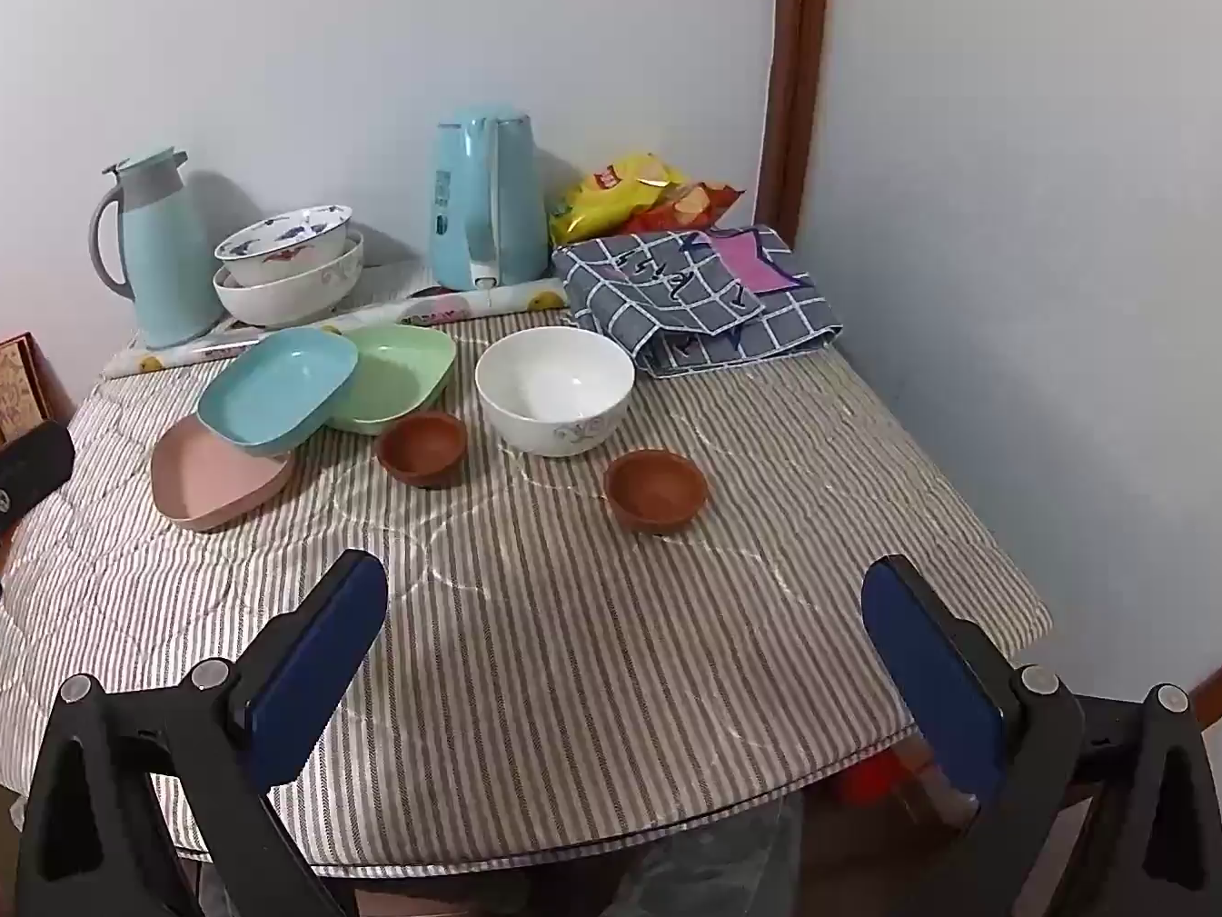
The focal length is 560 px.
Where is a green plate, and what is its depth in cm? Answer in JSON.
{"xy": [404, 364], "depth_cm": 51.8}
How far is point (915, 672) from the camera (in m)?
0.08
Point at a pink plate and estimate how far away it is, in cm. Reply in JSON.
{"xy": [203, 480], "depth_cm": 37.6}
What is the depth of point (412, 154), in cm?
64.0
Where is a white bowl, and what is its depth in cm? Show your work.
Pixel: (556, 389)
Edge pixels: (477, 391), (630, 391)
Size in pixels = 630 − 477 = 153 px
True size ≈ 11.7 cm
Distance = focal length × true size / size in pixels = 560 × 11.7 / 153 = 42.8 cm
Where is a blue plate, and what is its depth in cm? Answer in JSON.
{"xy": [273, 397], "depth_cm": 42.5}
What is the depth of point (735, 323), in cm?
55.3
